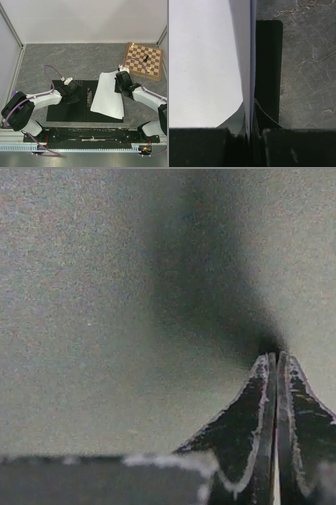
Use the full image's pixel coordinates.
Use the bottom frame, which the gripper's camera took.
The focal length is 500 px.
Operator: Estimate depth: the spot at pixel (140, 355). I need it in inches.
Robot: approx. 5.9 inches
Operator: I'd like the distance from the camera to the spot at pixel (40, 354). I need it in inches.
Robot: approx. 5.9 inches
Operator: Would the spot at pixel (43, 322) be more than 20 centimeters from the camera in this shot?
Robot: no
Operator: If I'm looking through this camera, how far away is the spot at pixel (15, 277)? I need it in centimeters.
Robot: approx. 13.9 centimeters
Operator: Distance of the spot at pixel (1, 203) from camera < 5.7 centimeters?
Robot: no
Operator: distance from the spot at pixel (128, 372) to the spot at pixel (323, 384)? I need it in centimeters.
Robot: approx. 6.0 centimeters
